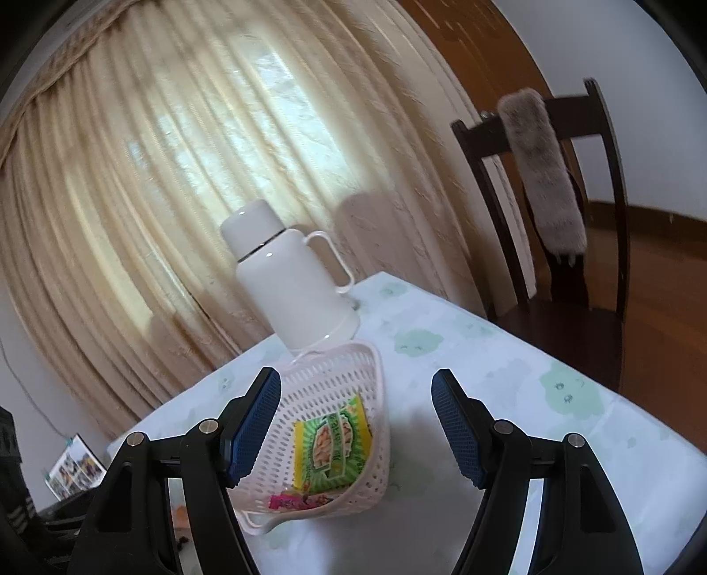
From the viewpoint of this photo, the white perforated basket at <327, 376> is 26.4 cm away.
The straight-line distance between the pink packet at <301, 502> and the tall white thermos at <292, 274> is 27.5 cm.
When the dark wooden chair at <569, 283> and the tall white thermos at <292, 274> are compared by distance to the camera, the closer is the tall white thermos.
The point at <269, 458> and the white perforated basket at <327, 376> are 10.8 cm apart.
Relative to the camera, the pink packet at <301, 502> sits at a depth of 17.3 cm.
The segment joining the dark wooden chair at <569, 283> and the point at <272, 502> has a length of 74.9 cm.
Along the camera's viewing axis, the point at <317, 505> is 17.0 cm out.
